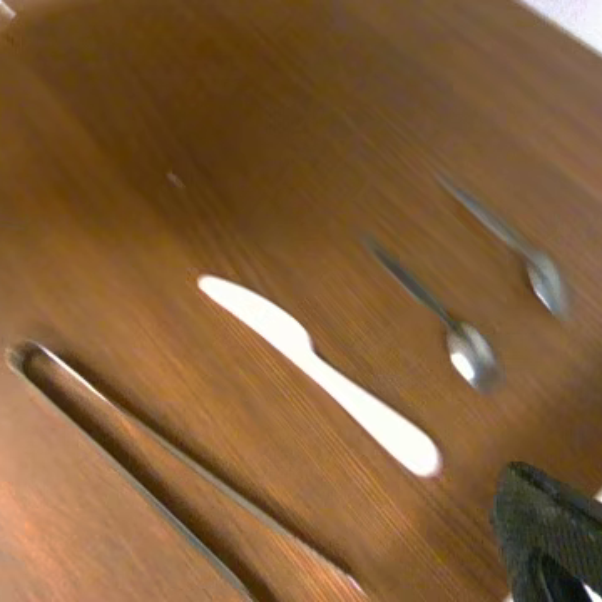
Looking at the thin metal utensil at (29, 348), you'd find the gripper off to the right in this shot.
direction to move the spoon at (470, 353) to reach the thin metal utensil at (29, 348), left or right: left
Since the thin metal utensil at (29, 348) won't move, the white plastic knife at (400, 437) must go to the left in the image to meet it.
